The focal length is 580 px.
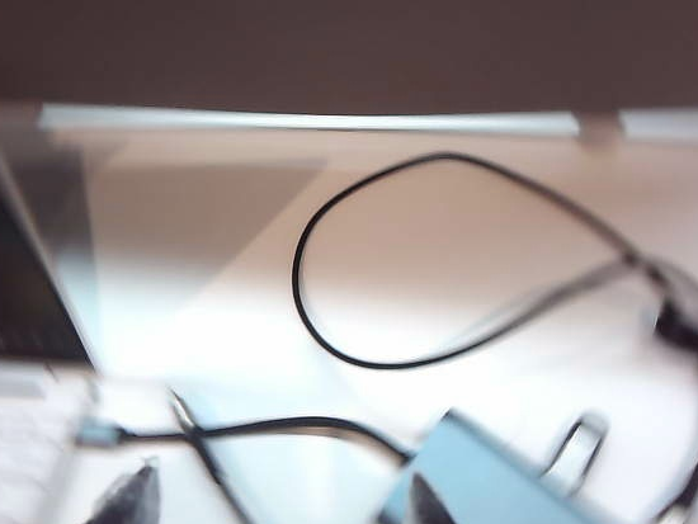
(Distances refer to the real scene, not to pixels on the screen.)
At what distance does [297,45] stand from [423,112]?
0.259 ft

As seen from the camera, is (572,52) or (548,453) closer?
(548,453)

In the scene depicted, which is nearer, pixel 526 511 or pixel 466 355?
pixel 526 511

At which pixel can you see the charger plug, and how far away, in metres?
[99, 433], 0.269 metres

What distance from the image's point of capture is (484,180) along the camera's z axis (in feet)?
1.068

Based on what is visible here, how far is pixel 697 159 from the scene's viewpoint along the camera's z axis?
0.311 m

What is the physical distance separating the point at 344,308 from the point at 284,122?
14.5 centimetres

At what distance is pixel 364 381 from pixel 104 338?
14.0 cm

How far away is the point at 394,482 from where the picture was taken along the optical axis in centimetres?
24.6

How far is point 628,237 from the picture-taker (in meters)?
0.294

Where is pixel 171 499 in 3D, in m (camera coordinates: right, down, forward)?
(-0.077, 0.103, 0.252)

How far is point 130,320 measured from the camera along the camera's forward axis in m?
0.307

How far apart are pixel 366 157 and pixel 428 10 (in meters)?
0.100

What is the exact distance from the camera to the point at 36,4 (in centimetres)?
30.6

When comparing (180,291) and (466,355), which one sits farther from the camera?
(180,291)

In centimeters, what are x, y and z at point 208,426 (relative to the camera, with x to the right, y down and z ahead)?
(-6.5, 7.6, 26.8)

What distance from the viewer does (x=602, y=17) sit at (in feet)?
0.843

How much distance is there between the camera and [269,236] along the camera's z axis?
0.326 m

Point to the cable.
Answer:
(297, 277)
